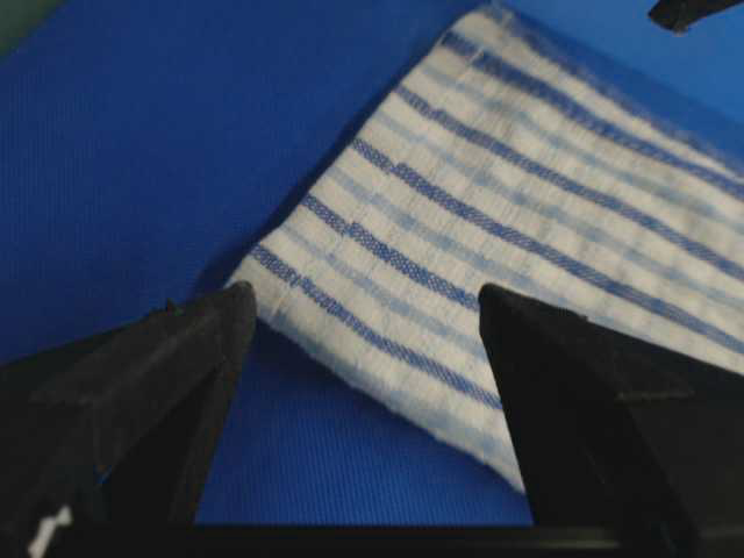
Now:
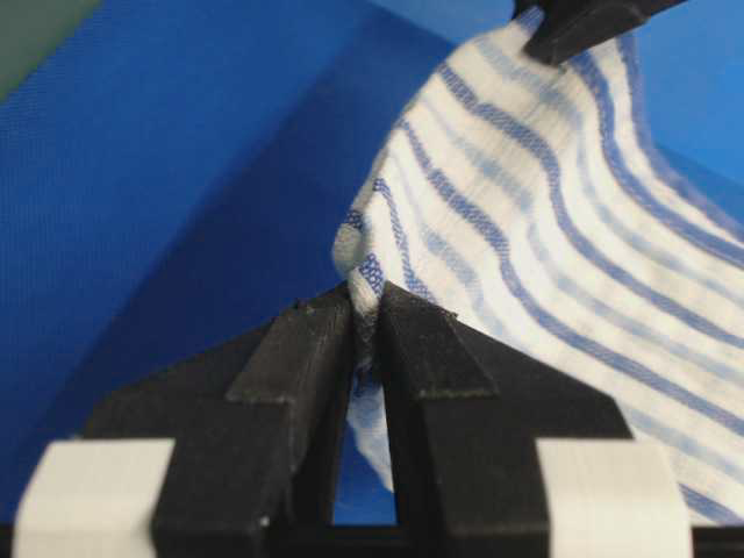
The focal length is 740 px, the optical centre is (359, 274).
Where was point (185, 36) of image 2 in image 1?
out of view
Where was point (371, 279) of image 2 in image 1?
moved
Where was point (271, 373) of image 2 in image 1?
on the gripper
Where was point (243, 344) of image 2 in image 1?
on the gripper
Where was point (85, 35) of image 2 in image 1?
out of view
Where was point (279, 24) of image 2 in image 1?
out of view
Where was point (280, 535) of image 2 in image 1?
on the gripper
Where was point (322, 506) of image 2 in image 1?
on the gripper
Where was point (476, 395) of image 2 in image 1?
on the gripper
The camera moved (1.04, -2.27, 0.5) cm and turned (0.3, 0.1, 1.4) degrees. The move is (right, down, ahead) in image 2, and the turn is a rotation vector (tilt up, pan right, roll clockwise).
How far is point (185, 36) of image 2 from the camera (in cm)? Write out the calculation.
Same point in image 1: out of view, so can't triangulate
Depth ≈ 26.8 cm
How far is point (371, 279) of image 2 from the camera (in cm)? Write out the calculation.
Same point in image 1: it moved, so can't triangulate
Depth ≈ 14.0 cm
